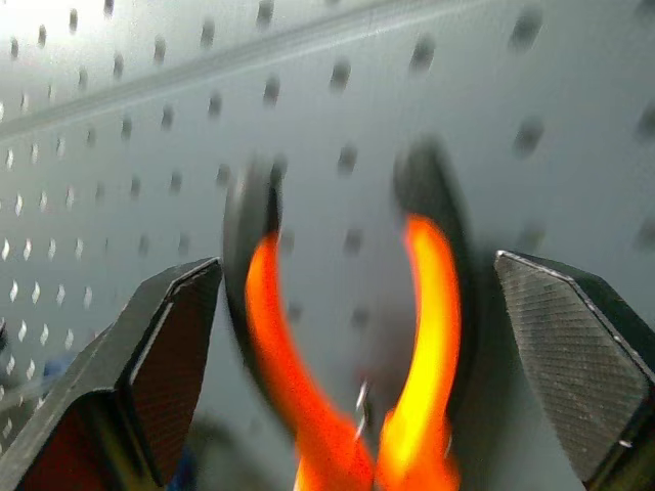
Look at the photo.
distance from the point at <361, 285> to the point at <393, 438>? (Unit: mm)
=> I'd say 47 mm.
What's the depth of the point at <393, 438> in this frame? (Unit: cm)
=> Around 8.9 cm.
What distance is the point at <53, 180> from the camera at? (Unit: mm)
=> It's 184 mm away.
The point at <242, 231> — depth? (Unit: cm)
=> Depth: 8.6 cm.
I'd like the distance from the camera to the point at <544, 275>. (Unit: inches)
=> Approximately 3.1 in.
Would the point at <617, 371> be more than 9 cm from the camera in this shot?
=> No.
